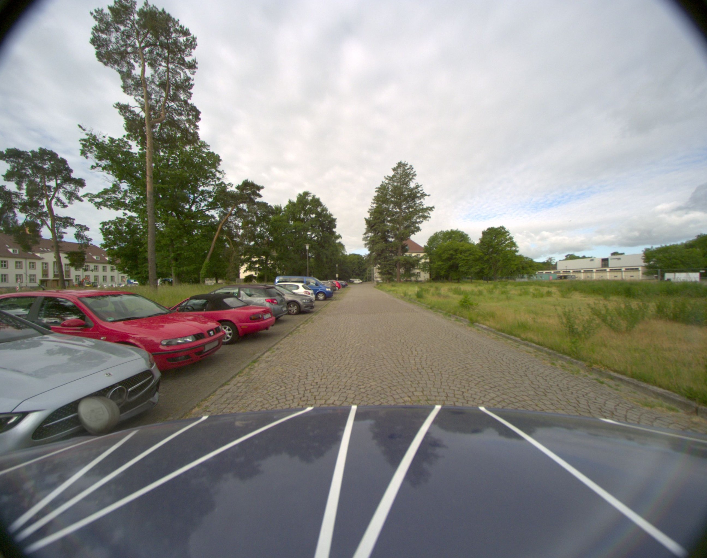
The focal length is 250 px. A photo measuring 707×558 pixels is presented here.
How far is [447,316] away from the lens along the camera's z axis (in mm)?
10920

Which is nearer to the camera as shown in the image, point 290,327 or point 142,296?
point 290,327

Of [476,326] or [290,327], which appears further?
[290,327]

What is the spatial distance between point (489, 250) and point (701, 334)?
149 feet

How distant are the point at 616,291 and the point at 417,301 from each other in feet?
42.2

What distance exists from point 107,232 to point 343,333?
7062 centimetres

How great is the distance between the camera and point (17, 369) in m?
2.35

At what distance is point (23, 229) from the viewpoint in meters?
35.0

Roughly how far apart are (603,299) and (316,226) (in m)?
64.0

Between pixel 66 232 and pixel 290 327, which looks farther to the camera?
pixel 66 232

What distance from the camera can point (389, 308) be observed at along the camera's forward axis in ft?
47.0

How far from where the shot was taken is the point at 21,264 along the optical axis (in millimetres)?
70729

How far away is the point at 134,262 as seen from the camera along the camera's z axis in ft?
190

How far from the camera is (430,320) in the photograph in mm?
10310

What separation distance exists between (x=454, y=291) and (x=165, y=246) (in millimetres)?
43430

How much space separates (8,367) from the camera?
91.7 inches

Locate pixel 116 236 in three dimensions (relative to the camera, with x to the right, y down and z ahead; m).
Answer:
(-55.83, -10.57, 58.23)

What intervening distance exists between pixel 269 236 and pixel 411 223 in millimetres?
33171

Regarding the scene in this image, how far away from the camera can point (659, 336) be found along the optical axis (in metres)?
6.39

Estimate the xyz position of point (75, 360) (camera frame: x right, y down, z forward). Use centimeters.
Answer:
(-346, 97, 308)

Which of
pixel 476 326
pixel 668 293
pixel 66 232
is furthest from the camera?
pixel 66 232

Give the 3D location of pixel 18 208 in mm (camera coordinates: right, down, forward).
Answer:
(-46168, -10039, 34034)

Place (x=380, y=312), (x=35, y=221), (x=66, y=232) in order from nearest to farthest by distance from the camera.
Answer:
(x=380, y=312) < (x=35, y=221) < (x=66, y=232)
